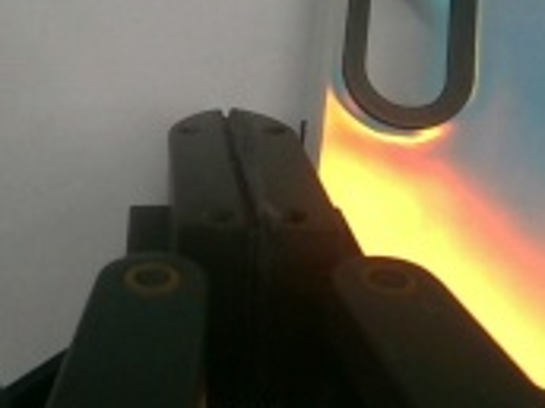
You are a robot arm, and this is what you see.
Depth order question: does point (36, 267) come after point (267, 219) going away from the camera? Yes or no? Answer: Yes.
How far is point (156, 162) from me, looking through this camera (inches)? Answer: 4.5 inches.
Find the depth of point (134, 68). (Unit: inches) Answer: 4.5 inches.
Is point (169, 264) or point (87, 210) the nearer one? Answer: Point (169, 264).
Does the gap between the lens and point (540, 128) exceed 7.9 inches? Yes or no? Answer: No.
